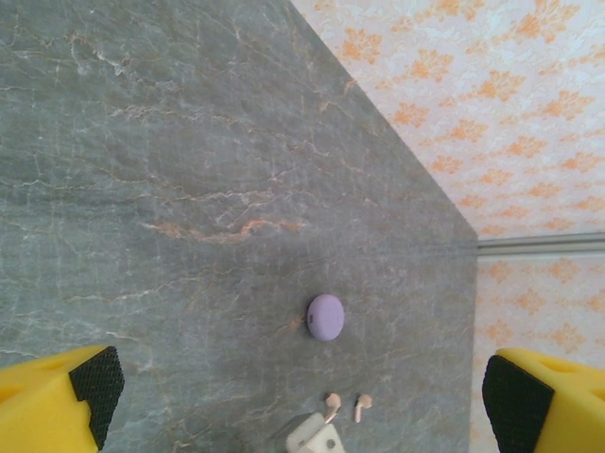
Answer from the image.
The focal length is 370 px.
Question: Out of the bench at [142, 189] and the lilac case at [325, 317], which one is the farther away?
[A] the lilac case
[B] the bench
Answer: [A]

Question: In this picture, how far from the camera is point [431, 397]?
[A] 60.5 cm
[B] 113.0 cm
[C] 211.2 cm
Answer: [A]

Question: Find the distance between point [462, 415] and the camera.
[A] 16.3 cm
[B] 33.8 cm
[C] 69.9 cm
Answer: [C]

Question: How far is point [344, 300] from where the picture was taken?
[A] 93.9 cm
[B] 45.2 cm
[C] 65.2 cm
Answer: [B]

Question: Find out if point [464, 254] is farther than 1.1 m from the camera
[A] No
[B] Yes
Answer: [A]

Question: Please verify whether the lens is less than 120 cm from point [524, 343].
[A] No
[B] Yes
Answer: [B]

